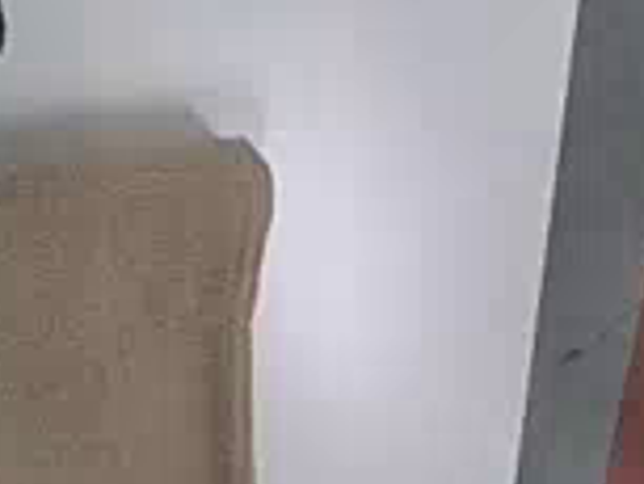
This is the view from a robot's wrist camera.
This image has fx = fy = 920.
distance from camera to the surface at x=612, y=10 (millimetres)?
1852 mm, roughly.
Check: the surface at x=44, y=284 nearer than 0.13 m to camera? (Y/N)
N.
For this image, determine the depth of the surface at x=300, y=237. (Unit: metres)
0.433 m.
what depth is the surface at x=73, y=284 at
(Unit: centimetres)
The surface at x=73, y=284 sits about 33.7 cm away.
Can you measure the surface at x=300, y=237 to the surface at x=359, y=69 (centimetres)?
8.2 cm
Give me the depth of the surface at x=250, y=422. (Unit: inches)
Maybe 16.6 in.
